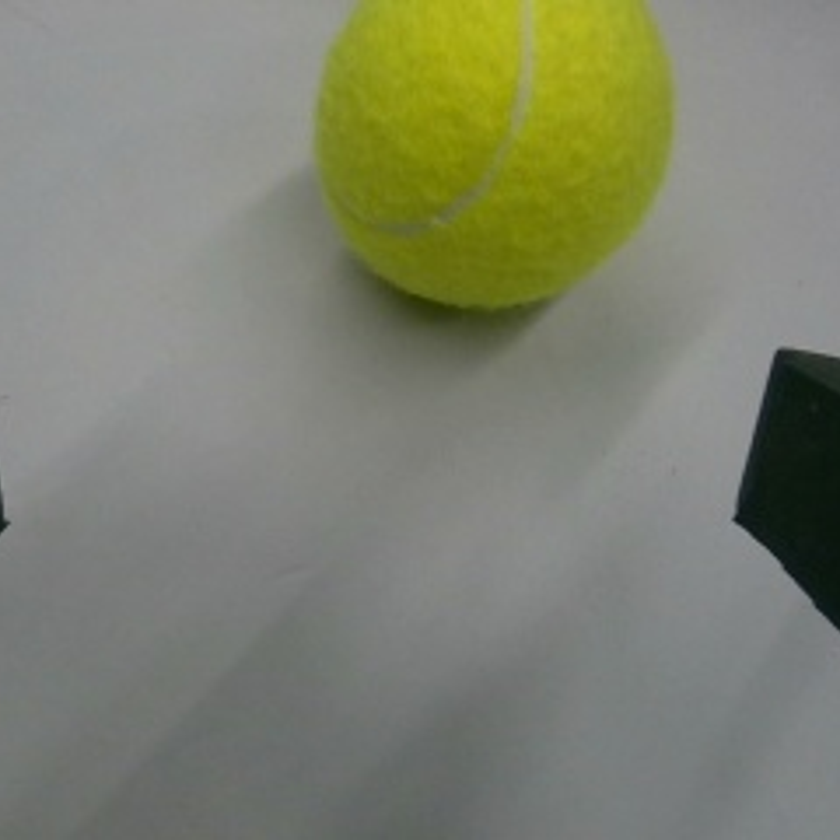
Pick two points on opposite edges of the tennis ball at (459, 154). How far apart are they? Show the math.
Real span: about 6.0 cm
Opposite edges: (316, 154), (666, 154)
Span in pixels = 666 - 316 = 350 px
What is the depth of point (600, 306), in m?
0.169
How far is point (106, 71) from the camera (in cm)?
20.9
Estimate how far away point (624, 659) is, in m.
0.130
